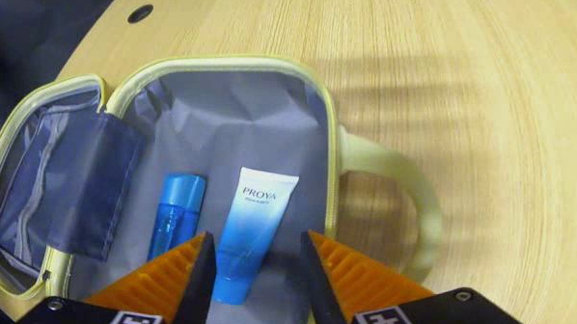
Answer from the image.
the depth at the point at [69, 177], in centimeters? It's about 21.6 centimeters away.
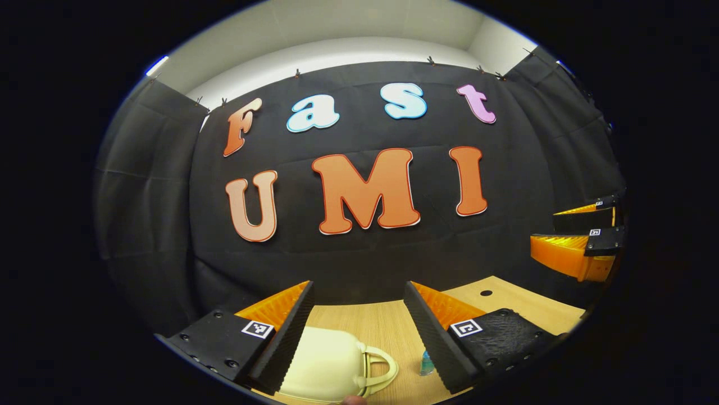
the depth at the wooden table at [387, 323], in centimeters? It's about 53.2 centimeters away.
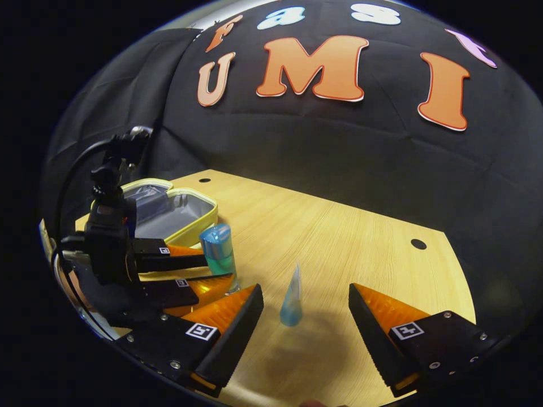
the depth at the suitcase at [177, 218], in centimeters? It's about 45.4 centimeters away.
